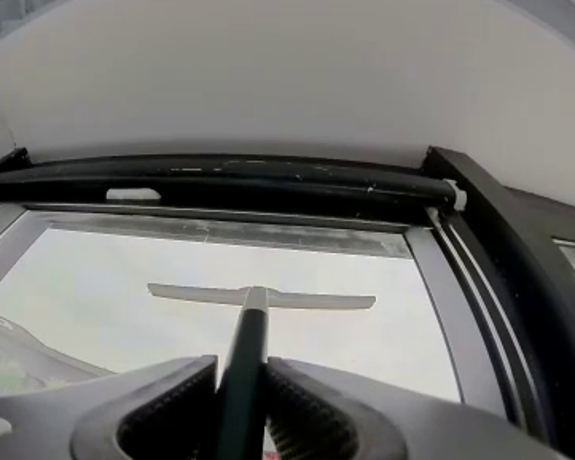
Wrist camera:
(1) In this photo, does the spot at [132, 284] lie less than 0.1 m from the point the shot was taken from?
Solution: No
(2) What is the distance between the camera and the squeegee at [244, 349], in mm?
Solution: 110 mm
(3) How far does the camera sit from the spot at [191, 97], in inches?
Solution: 13.0 in
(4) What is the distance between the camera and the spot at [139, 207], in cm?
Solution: 27.4 cm
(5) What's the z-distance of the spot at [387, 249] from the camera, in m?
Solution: 0.349 m
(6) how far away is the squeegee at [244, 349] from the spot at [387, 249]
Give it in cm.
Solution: 29.5 cm
